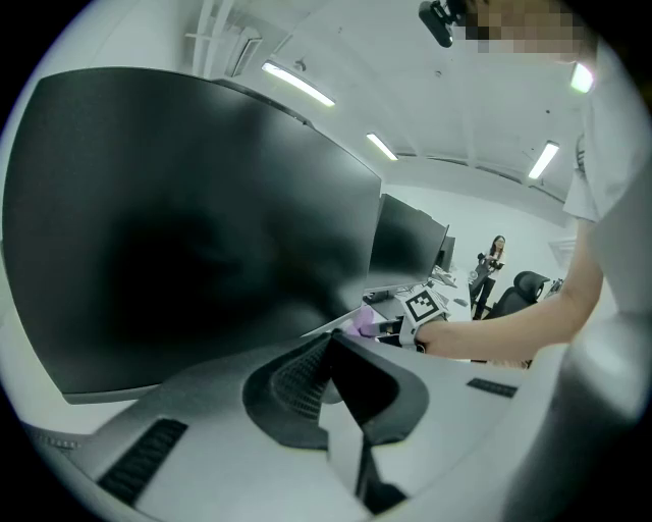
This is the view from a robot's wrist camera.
Q1. Going by depth from the camera, is point (322, 252) the nearer one relative to point (323, 177)? Answer yes or no.
A1. No

Q2. I need the actual distance from point (311, 318) to point (323, 177), not the on-screen one.
A2. Roughly 223 millimeters

Q3. Compute the norm of the vector from point (273, 333) to point (322, 252).
A3. Roughly 141 millimeters

Q4. Please report the distance between the lens and point (285, 123).
A4. Roughly 143 millimeters

